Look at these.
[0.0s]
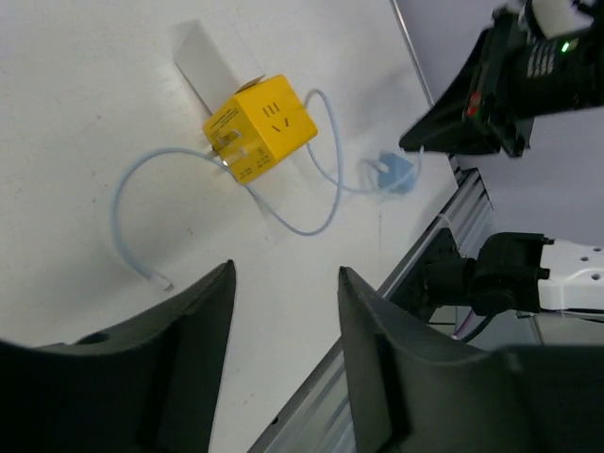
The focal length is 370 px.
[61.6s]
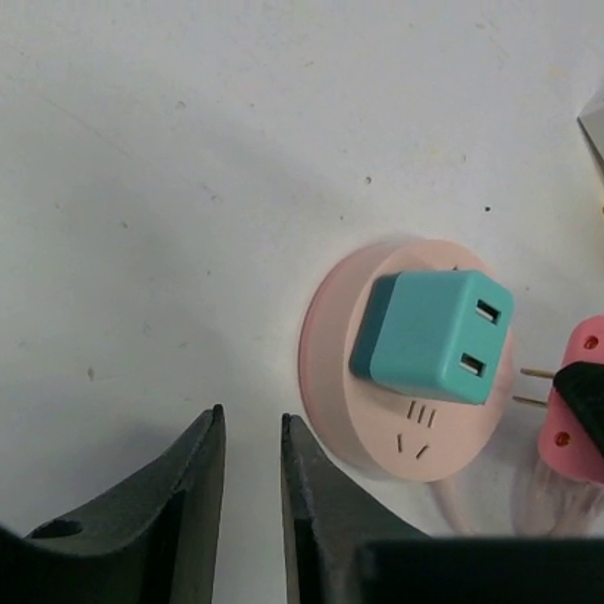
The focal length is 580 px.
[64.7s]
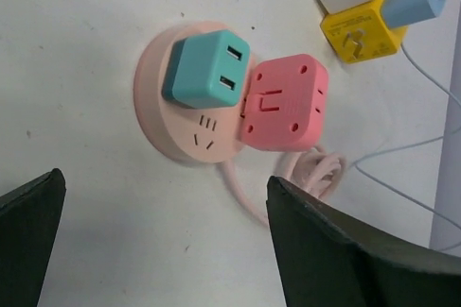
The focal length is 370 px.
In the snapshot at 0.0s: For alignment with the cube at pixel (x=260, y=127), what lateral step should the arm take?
2.6 cm left
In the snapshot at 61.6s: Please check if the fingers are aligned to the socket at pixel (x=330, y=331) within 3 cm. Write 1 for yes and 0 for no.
0
